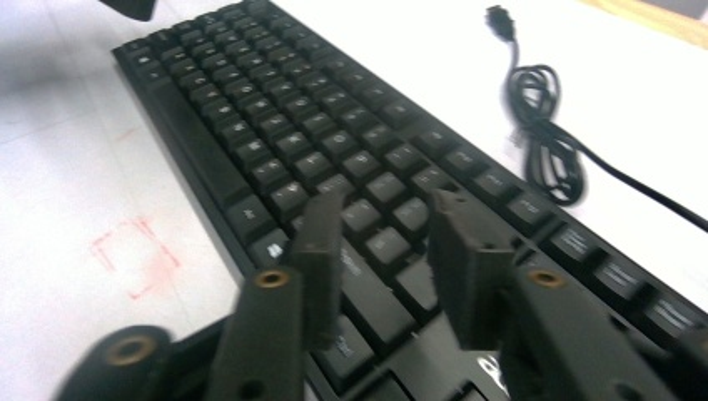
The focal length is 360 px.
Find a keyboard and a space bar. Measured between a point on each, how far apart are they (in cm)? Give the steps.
Keyboard: at (286, 127), depth ~ 19.5 cm
Space bar: at (219, 176), depth ~ 17.8 cm
Offset in the image plane ~ 4.0 cm
Depth offset = 19.5 - 17.8 = 1.7 cm
Total distance = sqrt(offset in the image plane**2 + depth offset**2) = sqrt(4.0**2 + 1.7**2) = 4.3 cm
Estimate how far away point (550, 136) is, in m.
0.20
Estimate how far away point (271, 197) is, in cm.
16.7
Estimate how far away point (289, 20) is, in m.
0.27
